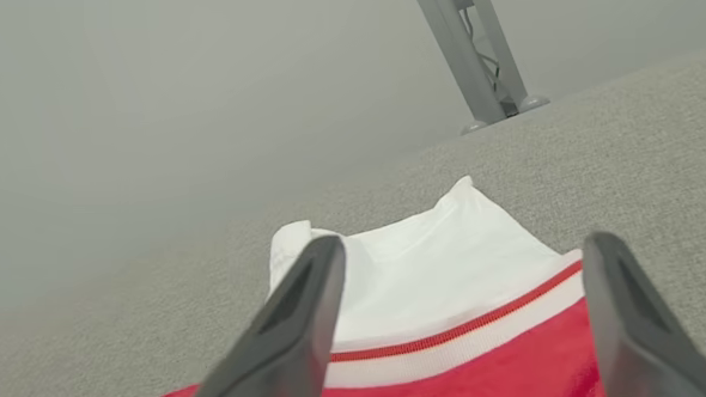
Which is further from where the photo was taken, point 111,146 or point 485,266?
point 111,146

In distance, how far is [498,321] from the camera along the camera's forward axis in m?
0.210

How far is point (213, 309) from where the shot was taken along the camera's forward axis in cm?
35.5

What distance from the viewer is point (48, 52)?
0.729m

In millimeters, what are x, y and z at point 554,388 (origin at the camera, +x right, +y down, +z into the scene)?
(61, 58, 179)

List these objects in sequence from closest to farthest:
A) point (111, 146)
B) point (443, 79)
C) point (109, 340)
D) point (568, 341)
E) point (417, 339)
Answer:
point (568, 341) → point (417, 339) → point (109, 340) → point (443, 79) → point (111, 146)

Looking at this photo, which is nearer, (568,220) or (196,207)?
(568,220)

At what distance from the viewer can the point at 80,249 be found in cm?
88.8

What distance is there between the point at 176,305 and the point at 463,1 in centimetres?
43.5

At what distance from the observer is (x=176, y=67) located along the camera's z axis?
2.349 ft

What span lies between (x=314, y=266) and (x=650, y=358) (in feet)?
0.173

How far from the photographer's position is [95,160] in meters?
0.804

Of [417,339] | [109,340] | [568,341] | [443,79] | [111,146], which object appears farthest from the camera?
[111,146]

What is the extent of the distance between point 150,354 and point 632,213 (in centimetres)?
26.4

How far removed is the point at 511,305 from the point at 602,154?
116 millimetres

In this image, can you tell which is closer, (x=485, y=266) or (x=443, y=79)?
(x=485, y=266)

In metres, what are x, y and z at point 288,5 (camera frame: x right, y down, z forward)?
(-0.069, -0.211, 0.654)

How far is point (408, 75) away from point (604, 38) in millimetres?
226

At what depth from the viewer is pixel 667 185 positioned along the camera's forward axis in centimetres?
23.4

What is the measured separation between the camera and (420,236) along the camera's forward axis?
29.4 centimetres

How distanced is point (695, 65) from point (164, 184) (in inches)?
26.01

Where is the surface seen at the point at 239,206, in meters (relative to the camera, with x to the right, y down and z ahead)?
(-0.143, 0.009, 0.808)

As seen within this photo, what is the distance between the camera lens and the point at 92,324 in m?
0.436
